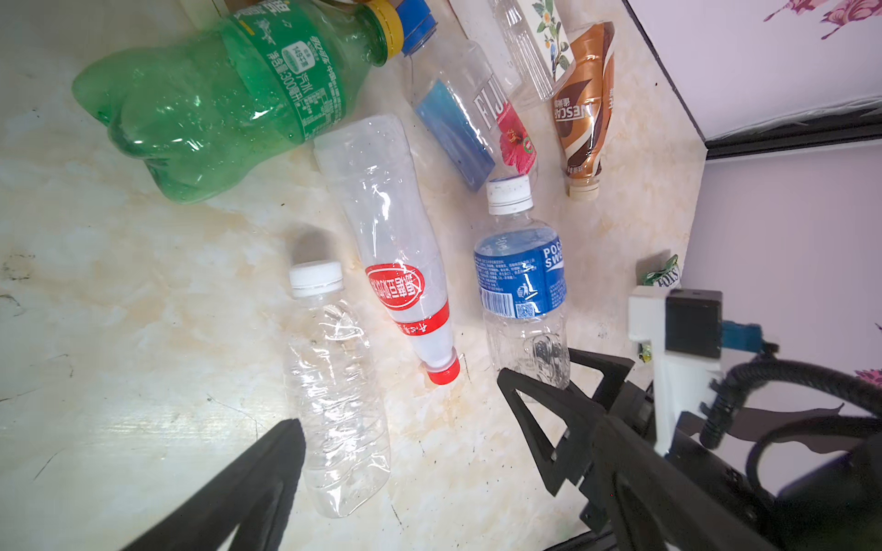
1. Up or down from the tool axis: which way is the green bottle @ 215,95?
You'd move up.
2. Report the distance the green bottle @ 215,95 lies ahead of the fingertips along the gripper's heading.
I'd say 95 mm.
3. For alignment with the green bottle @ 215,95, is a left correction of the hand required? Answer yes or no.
Yes
